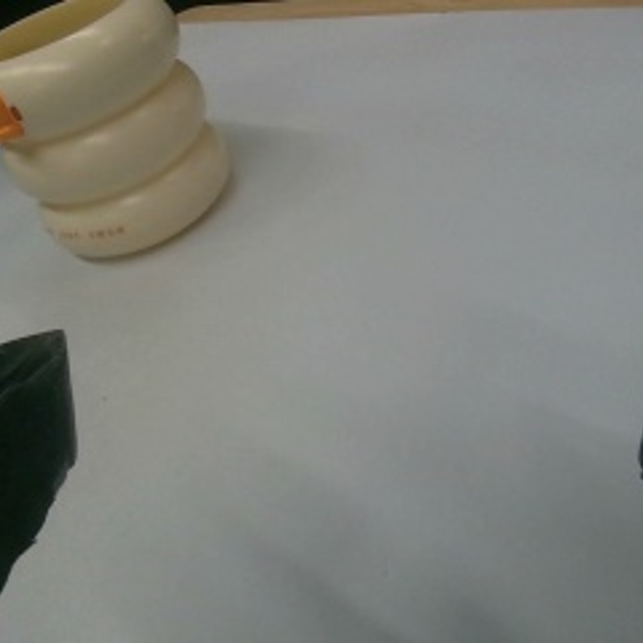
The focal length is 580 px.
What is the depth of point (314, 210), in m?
0.273
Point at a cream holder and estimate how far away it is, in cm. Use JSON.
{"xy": [79, 92], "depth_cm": 22.9}
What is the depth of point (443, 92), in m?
0.318
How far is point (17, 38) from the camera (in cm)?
27.1
